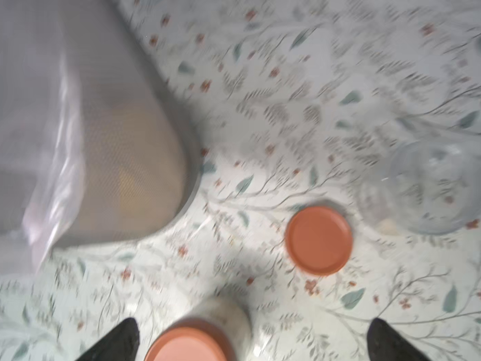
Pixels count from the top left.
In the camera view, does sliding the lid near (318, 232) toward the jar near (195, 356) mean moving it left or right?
Left.

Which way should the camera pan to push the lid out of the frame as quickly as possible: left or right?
Left.

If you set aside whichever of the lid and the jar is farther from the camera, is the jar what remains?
Yes.

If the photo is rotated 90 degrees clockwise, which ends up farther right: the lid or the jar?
The lid.

